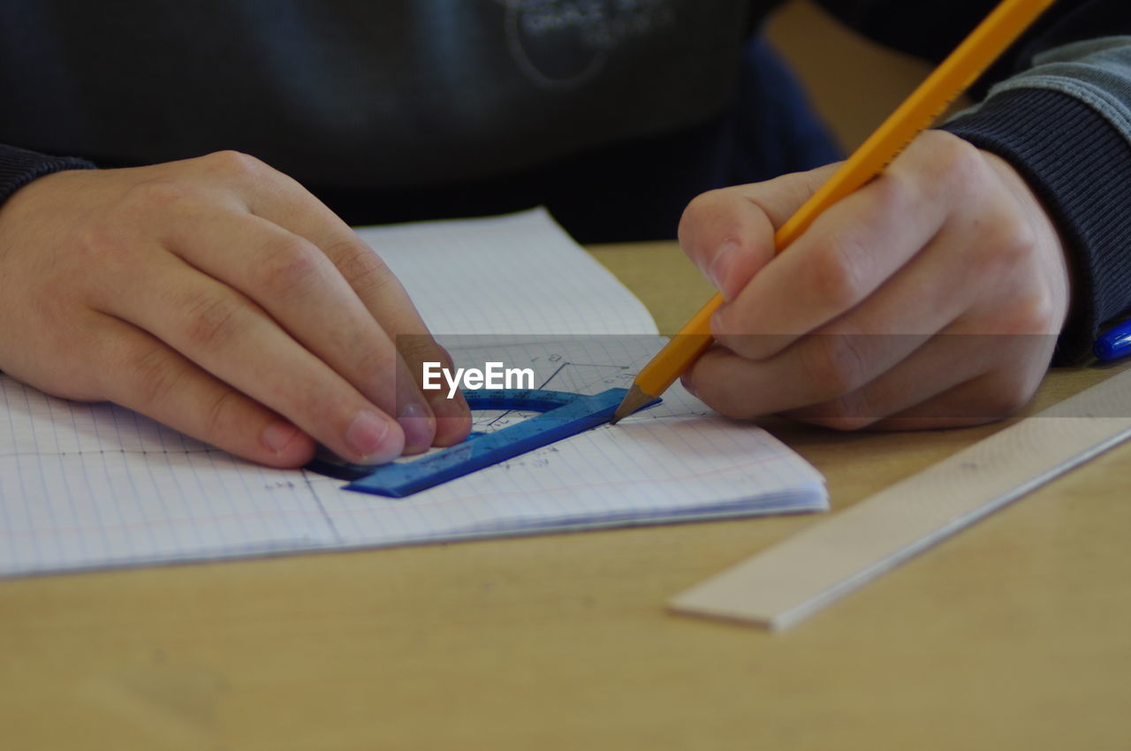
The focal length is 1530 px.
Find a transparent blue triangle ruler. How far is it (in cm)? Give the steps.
Location: (487, 443)
Edge pixels: (307, 467), (656, 399)
Apparent size = √((656 − 307)² + (467 − 399)²) = 356 px
Physical size ≈ 10.5 cm
Distance from the camera = focal length × physical size / apparent size = 1530 × 10.5 / 356 = 45.1 cm
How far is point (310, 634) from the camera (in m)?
0.362
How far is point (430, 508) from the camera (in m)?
0.414
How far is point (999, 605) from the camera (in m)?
0.372
